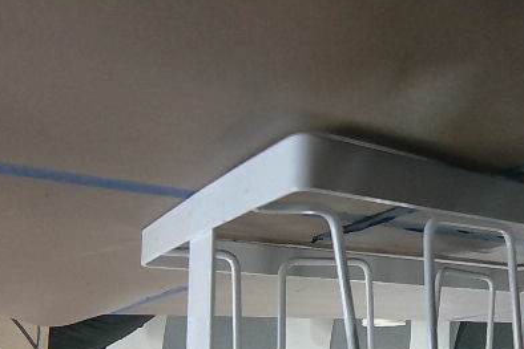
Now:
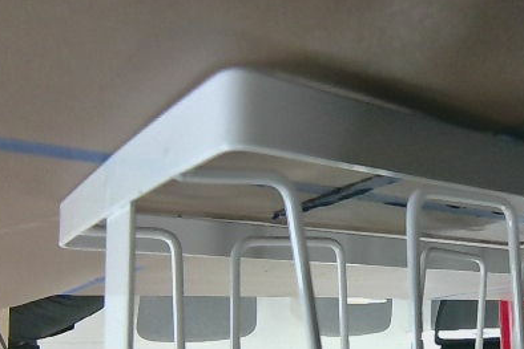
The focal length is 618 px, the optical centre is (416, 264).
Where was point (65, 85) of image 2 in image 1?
[179, 145]
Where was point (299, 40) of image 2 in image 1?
[349, 115]
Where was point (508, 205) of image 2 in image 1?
[508, 230]
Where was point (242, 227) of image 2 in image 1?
[285, 250]
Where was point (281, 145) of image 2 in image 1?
[334, 187]
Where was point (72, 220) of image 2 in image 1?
[156, 244]
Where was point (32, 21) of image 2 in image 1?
[172, 107]
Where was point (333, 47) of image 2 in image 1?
[372, 119]
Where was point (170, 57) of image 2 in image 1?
[258, 127]
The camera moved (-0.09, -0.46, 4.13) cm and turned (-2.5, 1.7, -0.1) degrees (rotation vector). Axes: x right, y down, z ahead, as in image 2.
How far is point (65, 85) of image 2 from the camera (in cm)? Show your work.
Same point in image 1: (179, 145)
Lens distortion: small
With the camera's turn undone = (179, 145) rotated by (2.5, -1.7, 0.1) degrees = (156, 115)
Disparity in x = 156 − 65 = 91 px
Pixels from centre = 156 − 416 = -260 px
Depth = (focal length × move right − pixels from centre × move ahead) / disparity = (618 × (-0.09) − (-260) × 4.13) / 91 = (-55.62 − (-1073.8)) / 91 = 1018.18 / 91 = 11.2 cm
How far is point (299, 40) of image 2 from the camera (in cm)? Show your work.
Same point in image 1: (349, 115)
Lens distortion: small
With the camera's turn undone = (349, 115) rotated by (2.5, -1.7, 0.1) degrees = (330, 85)
Disparity in y = 85 − 40 = 45 px
Pixels from centre = 85 − 264 = -179 px
Depth = (focal length × move down − pixels from centre × move ahead) / disparity = (618 × (-0.46) − (-179) × 4.13) / 45 = (-284.28 − (-739.27)) / 45 = 454.99 / 45 = 10.1 cm
